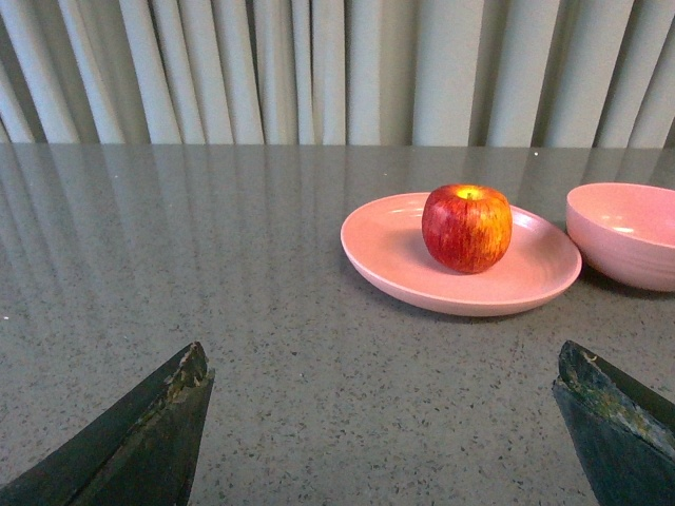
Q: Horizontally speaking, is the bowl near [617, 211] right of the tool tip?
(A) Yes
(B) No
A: A
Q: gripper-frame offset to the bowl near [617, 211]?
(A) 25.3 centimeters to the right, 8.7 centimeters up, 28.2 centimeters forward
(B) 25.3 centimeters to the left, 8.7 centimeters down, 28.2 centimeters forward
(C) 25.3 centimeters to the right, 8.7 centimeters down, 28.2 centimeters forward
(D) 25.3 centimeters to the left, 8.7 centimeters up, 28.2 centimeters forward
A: C
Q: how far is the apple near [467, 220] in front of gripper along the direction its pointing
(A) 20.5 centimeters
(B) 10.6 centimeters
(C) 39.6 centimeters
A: A
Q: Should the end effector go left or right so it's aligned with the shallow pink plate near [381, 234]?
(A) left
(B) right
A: B
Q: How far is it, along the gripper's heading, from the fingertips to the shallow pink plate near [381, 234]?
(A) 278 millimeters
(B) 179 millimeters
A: A
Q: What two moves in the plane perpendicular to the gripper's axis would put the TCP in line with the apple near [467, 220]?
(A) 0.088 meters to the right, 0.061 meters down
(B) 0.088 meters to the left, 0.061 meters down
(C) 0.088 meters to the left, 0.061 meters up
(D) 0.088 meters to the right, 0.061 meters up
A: A
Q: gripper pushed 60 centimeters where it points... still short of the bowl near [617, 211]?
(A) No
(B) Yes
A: A
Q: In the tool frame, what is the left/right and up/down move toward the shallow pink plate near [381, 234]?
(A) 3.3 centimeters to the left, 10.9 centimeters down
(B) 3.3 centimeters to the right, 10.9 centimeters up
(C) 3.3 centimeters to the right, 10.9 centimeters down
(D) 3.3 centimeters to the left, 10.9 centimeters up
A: C
